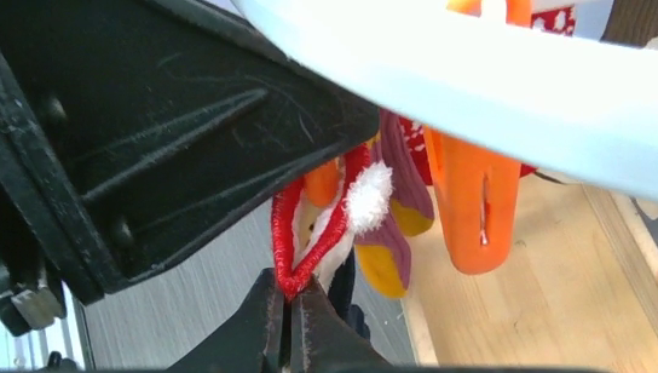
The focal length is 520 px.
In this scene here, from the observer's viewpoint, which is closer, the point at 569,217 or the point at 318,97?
the point at 318,97

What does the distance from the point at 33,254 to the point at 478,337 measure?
49.3 cm

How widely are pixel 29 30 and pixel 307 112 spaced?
0.062 meters

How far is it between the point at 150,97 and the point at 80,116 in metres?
0.014

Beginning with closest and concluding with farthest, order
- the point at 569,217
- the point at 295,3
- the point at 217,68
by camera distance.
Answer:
1. the point at 295,3
2. the point at 217,68
3. the point at 569,217

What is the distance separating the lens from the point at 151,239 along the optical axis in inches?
4.52

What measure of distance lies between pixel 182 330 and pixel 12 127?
53.7 centimetres

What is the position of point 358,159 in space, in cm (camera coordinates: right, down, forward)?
(0.8, -0.7, 14.8)

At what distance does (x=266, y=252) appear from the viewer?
0.617 metres

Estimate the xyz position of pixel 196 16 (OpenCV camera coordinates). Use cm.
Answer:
(-2.5, -3.2, 9.9)

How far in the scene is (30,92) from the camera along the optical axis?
8.8 cm

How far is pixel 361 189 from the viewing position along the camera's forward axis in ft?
0.470

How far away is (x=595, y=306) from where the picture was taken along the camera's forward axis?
522 millimetres

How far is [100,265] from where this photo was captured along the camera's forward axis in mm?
100

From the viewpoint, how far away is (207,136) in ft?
0.377

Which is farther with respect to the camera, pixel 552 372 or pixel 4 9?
pixel 4 9

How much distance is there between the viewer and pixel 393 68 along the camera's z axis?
0.064 meters

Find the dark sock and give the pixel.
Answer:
[342,288]
